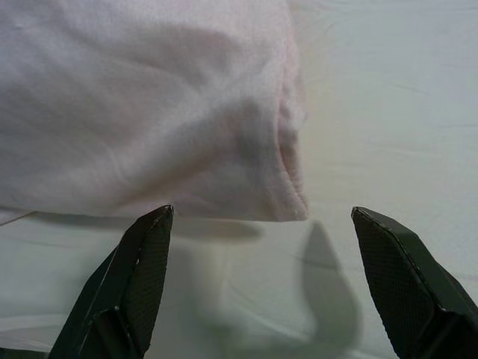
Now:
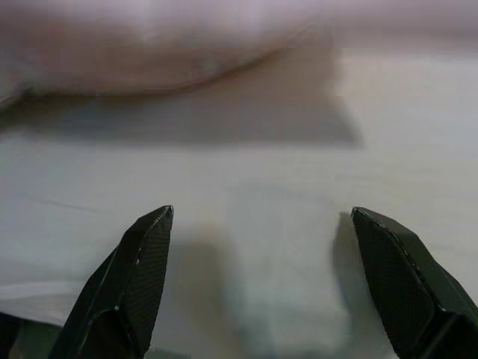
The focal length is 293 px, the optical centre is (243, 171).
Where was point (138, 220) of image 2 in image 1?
on the gripper
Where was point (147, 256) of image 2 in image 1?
on the gripper
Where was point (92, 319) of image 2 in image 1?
on the gripper
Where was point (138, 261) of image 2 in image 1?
on the gripper
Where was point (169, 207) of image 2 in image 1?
on the gripper
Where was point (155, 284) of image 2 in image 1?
on the gripper
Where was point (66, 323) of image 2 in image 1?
on the gripper
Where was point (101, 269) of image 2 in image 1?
on the gripper
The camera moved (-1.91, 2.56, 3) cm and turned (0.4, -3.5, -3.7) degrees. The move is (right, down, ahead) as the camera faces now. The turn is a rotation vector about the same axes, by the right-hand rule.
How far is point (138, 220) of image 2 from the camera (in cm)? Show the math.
Match in image 1: it moves with the camera, so can't triangulate
Depth by eye: about 9.5 cm
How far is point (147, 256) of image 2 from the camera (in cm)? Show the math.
Match in image 1: it moves with the camera, so can't triangulate
Depth by eye: about 8.0 cm
